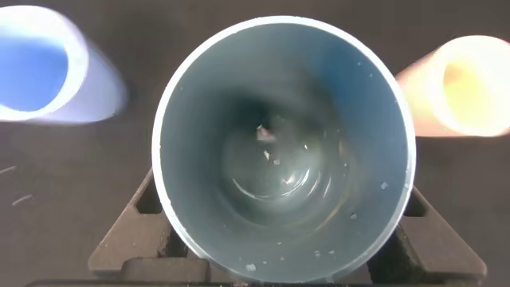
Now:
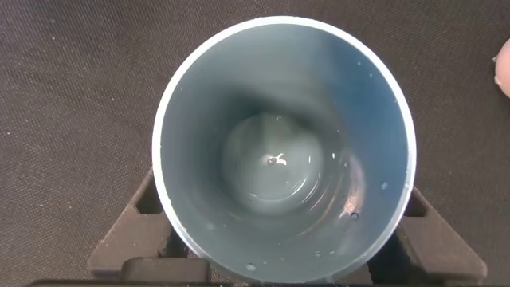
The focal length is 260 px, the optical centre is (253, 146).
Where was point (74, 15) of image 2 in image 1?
[121, 139]
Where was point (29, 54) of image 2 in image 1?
[100, 166]
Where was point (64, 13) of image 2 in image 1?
[116, 139]
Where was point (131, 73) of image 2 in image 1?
hidden
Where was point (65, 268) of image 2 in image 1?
out of view
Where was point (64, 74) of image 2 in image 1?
[120, 173]
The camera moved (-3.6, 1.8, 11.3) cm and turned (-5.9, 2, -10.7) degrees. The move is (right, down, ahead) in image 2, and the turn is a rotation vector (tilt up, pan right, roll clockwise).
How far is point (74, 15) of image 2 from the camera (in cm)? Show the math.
Match in image 1: (121, 139)
Lens distortion: small
Without the rotation = (121, 139) rotated by (5.9, -2, 10.7) degrees = (114, 86)
Disparity in y = 86 − 15 = 71 px
Pixels from centre = 86 − 146 = -60 px
Depth = (focal length × move down − pixels from centre × move ahead) / disparity = (260 × 1.8 − (-60) × 11.3) / 71 = (468 − (-678)) / 71 = 1146 / 71 = 16.1 cm
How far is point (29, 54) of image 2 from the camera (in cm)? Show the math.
Match in image 1: (100, 166)
Lens distortion: small
Without the rotation = (100, 166) rotated by (5.9, -2, 10.7) degrees = (88, 109)
Disparity in x = 88 − 29 = 59 px
Pixels from centre = 88 − 253 = -165 px
Depth = (focal length × move right − pixels from centre × move ahead) / disparity = (260 × (-3.6) − (-165) × 11.3) / 59 = (-936 − (-1864.5)) / 59 = 928.5 / 59 = 15.7 cm
